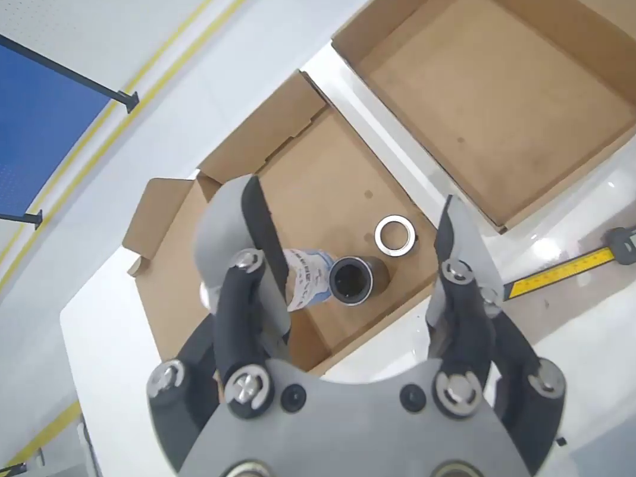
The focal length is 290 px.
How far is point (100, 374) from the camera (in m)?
0.51
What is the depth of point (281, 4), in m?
1.69
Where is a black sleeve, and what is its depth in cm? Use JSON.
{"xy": [353, 280], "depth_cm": 30.2}
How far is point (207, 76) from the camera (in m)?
1.81
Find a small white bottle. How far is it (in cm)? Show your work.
Position in the image: (305, 278)
Edges: (308, 250), (311, 304)
Span in pixels = √((311 - 308)² + (304 - 250)²) = 54 px
True span ≈ 5.7 cm
Depth = focal length · true span / span in pixels = 290 · 5.7 / 54 = 30.6 cm
